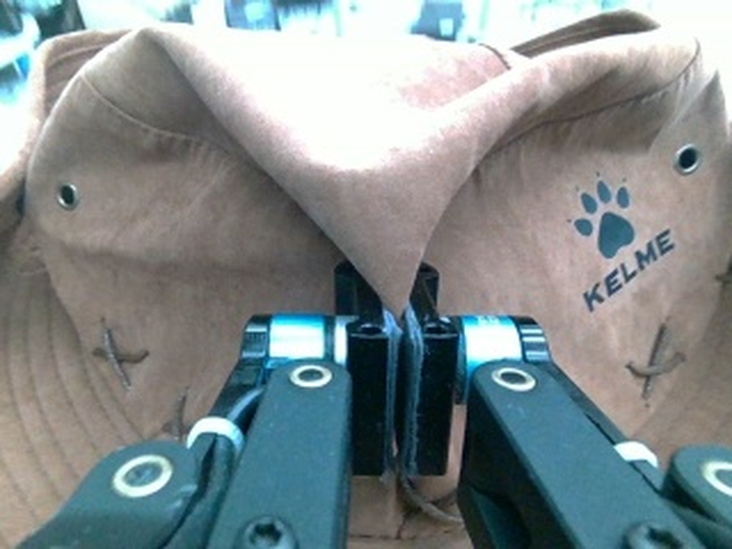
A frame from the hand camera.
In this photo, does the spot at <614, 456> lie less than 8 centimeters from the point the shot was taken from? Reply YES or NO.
YES
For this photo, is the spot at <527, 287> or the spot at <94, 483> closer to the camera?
The spot at <94, 483> is closer.
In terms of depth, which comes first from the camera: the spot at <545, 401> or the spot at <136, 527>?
The spot at <136, 527> is closest.
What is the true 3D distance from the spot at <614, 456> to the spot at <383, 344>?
Roughly 3.7 centimeters.
